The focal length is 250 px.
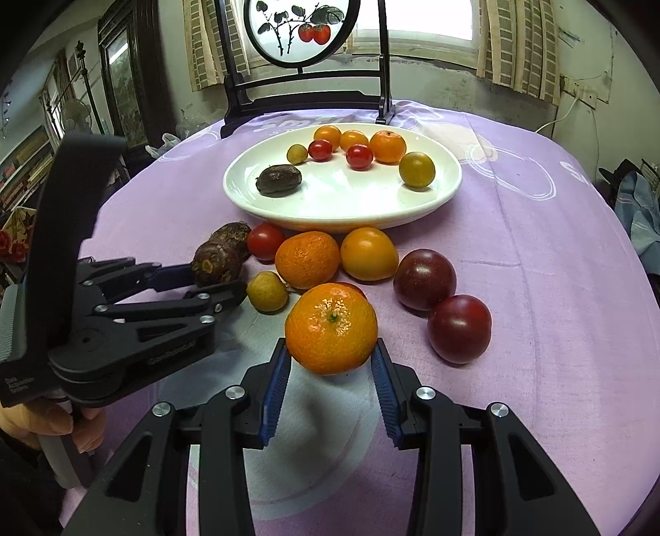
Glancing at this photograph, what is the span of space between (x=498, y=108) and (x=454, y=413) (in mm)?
1162

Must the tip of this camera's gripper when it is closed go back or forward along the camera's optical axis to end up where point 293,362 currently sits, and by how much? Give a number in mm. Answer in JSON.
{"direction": "forward", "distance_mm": 19}

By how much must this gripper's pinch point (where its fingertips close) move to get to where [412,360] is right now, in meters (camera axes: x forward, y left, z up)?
(0.012, -0.047, -0.011)

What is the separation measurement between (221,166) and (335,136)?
180mm

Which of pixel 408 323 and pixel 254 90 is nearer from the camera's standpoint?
pixel 408 323

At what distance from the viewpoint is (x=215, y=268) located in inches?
6.54

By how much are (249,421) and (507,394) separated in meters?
0.145

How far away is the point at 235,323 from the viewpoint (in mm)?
169

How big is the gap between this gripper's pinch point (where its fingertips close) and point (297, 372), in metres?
0.032

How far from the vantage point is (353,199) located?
238 millimetres

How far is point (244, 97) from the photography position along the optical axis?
471 millimetres

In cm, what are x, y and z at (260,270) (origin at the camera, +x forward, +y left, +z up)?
(19.7, 5.7, 0.9)

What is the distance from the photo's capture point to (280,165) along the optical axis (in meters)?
0.243

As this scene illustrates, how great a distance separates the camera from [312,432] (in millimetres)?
121

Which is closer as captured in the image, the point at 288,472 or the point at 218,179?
the point at 288,472

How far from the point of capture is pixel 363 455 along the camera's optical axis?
0.110 m

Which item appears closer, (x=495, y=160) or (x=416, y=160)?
(x=416, y=160)

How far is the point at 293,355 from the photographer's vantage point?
110 mm

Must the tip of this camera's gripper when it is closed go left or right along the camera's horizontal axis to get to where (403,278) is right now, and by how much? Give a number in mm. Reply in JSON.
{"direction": "right", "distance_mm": 43}

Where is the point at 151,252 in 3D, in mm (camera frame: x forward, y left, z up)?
(229, 200, 32)

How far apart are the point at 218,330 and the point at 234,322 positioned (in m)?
0.014

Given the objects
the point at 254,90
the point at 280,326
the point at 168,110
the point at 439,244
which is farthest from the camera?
the point at 168,110

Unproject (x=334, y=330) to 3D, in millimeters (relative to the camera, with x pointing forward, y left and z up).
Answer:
(103, -1, -20)

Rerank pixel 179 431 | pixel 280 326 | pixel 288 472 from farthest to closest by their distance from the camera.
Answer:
1. pixel 280 326
2. pixel 288 472
3. pixel 179 431

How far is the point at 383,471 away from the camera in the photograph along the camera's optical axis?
10.3cm

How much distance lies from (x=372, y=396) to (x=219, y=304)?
10.6 centimetres

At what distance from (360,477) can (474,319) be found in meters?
0.102
